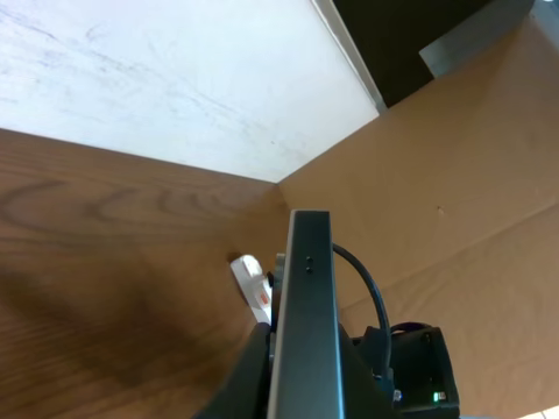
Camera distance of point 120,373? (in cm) 40.4
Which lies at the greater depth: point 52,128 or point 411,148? point 411,148
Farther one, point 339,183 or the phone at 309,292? point 339,183
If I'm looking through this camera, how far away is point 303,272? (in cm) 9.0
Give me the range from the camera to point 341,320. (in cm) 102.2
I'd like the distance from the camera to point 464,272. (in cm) 90.0
